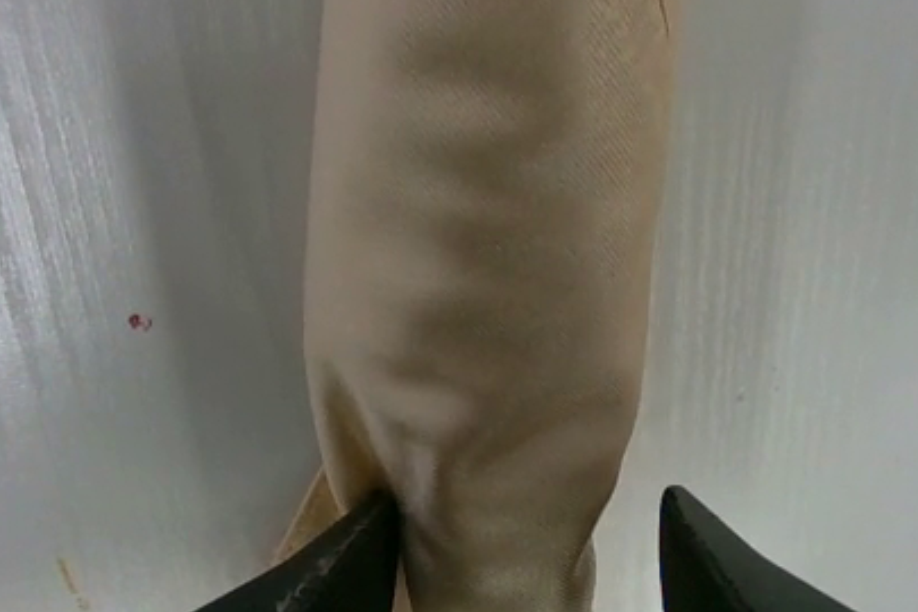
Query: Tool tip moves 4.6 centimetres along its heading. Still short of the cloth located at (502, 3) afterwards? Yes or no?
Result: No.
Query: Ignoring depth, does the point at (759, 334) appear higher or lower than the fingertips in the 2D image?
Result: Higher.
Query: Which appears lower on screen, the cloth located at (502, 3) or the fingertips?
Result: The fingertips.
